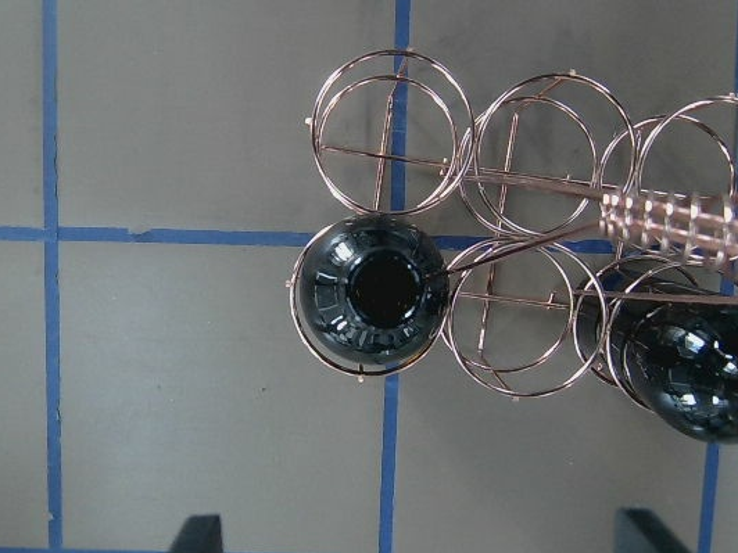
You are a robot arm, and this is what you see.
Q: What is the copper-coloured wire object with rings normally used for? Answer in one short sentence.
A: It is normally used for holding or carrying bottles.
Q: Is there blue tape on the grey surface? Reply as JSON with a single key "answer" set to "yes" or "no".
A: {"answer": "yes"}
Q: Check: pixel (56,440) nearer than 0.9 m to camera?
A: yes
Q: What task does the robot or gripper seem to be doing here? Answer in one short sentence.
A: It seems to be loading or unloading bottles in a wire rack.
Q: distance camera pixel (683,394)
A: approximately 0.294 m
Q: From the camera, how far is pixel (93,381)?
A: approximately 0.463 m
Q: How much extra distance from the camera does pixel (322,121) have compared with the wine basket near (677,219)?
A: approximately 0.303 m
